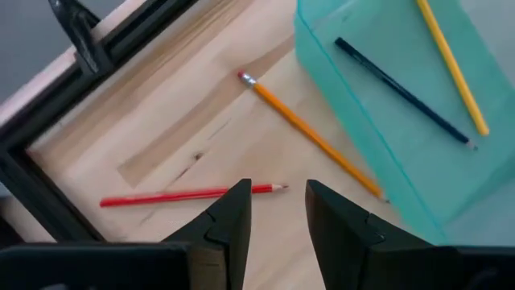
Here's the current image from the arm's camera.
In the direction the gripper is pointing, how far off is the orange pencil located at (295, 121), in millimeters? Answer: 145 mm more.
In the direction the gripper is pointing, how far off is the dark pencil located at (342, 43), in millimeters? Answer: 174 mm more.
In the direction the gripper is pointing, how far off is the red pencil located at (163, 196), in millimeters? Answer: 117 mm more.
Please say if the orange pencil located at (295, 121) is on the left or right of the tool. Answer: Right, as far as I can tell.
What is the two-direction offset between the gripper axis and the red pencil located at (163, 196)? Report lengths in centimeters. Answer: Go 10.0 cm left and 7.2 cm down.
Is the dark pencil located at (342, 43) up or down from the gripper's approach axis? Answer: Go up.
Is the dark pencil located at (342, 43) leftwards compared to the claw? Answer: No
